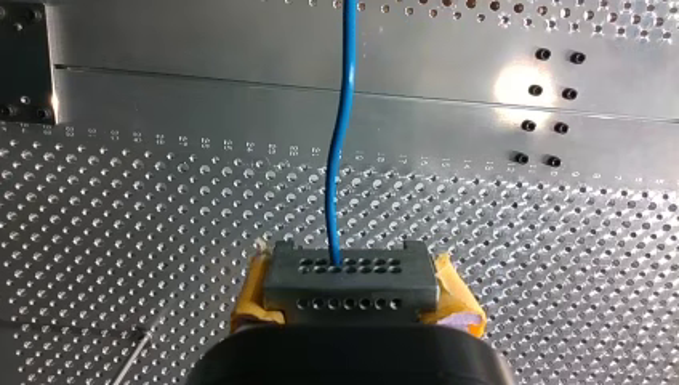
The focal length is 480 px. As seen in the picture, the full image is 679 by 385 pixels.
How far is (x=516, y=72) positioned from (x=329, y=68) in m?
0.162

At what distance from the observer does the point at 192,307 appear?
1.593 ft

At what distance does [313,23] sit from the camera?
404 mm

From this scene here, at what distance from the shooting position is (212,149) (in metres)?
0.436

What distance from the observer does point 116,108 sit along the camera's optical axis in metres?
0.425

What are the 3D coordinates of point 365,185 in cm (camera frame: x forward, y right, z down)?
(44.7, 2.3, -1.9)

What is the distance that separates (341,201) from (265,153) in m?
0.084

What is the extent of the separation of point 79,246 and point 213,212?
135mm

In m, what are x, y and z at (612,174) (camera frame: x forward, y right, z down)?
(0.446, 0.249, -0.029)

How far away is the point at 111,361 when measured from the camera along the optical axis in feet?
1.655

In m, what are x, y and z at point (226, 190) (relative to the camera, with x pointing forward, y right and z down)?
(0.450, -0.107, -0.015)

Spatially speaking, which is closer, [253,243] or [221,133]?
[221,133]

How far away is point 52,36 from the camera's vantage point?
1.325 feet

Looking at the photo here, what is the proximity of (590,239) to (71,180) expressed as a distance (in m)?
0.491

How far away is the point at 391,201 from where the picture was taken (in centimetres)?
45.3

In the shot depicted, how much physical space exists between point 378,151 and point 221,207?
0.511 feet

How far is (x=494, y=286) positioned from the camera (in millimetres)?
481

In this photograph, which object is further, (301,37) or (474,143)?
(474,143)

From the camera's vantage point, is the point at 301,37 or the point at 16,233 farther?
the point at 16,233

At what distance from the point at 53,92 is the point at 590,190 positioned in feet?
1.599

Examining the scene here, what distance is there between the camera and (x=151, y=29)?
0.404 meters
